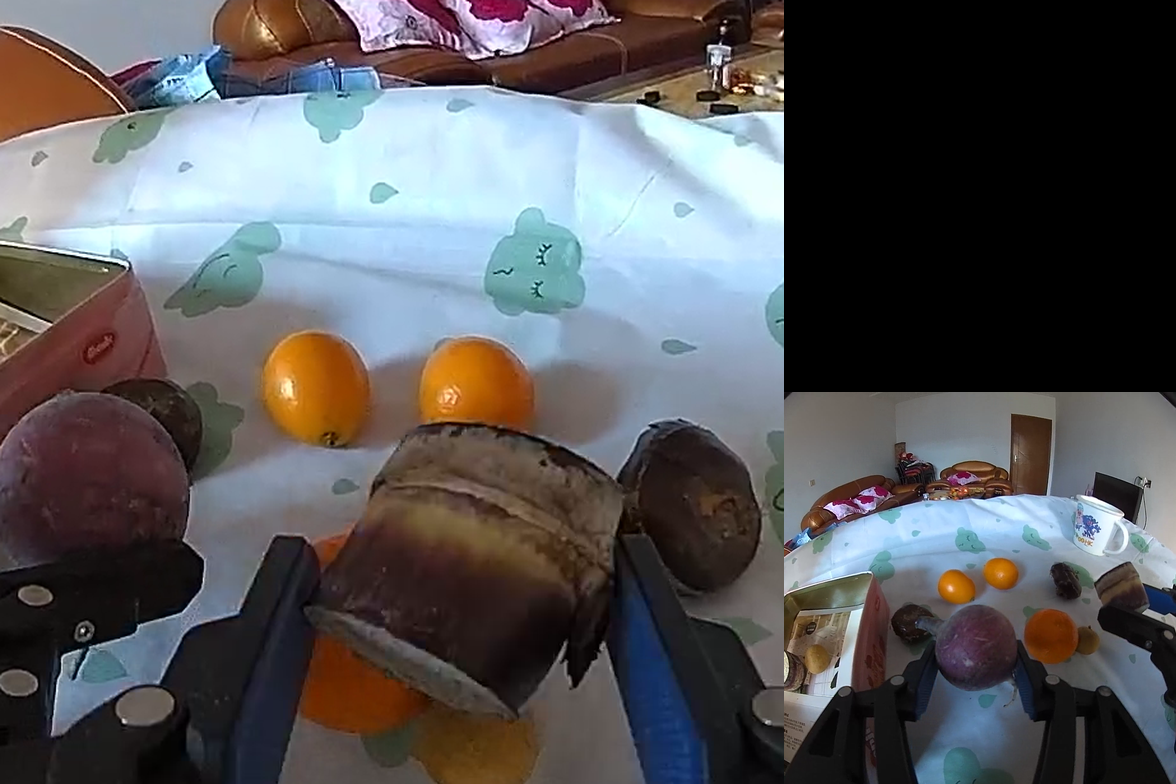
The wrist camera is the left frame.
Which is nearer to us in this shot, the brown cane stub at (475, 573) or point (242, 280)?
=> The brown cane stub at (475, 573), it seems.
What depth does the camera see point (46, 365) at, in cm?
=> It's about 25.4 centimetres away.
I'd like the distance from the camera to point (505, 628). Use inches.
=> I'd estimate 3.9 inches.
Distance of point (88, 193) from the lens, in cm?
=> It's roughly 42.0 centimetres from the lens.
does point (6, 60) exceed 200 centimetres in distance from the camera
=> No.
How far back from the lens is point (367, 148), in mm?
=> 375 millimetres or so.
